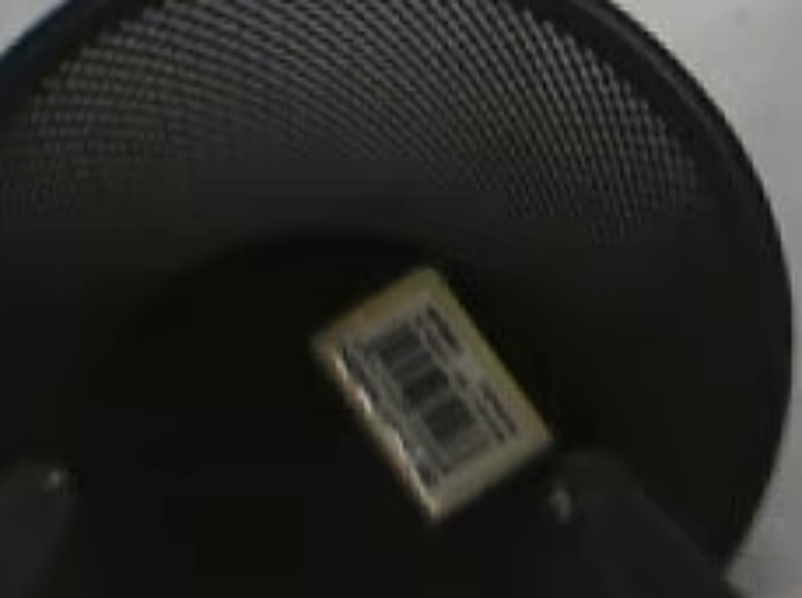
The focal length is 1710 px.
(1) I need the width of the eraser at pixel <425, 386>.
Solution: 2.2 cm
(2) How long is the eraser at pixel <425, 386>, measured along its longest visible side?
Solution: 3.2 cm
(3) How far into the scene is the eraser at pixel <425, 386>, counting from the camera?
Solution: 24.5 cm
